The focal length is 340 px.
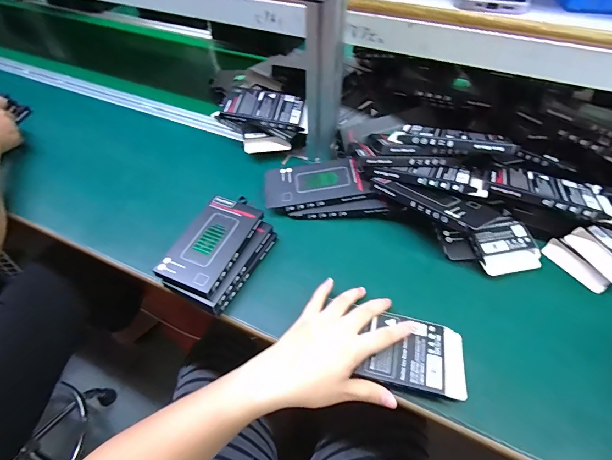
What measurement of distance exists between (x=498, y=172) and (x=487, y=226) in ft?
0.242

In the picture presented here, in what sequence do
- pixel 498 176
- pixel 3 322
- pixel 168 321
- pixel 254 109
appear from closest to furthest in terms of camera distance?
pixel 498 176 < pixel 254 109 < pixel 3 322 < pixel 168 321

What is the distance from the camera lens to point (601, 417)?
0.330 m

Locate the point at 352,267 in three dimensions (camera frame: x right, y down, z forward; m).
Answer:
(0.064, 0.051, 0.454)

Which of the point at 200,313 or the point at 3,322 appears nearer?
the point at 3,322

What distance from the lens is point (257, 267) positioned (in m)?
0.446

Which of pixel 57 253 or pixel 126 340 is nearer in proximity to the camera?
pixel 57 253

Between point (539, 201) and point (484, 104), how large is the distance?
0.189m

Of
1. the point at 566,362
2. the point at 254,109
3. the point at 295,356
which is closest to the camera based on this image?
the point at 295,356

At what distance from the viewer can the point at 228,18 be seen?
2.860 ft

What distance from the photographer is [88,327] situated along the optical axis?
73.2 centimetres

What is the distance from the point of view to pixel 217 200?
452 mm

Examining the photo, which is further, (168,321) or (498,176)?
(168,321)

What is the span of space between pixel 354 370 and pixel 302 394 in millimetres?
61

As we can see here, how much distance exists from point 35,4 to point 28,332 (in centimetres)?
106.4

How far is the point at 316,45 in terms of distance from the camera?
42.3cm

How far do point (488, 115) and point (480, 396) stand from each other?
0.397m

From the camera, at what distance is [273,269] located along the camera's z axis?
1.480ft

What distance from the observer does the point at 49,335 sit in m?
0.674

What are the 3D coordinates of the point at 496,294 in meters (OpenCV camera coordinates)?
(0.230, 0.078, 0.405)

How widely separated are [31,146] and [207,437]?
60.4 centimetres

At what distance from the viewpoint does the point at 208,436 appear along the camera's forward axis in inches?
11.87

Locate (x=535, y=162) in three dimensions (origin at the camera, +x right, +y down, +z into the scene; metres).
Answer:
(0.323, -0.095, 0.471)
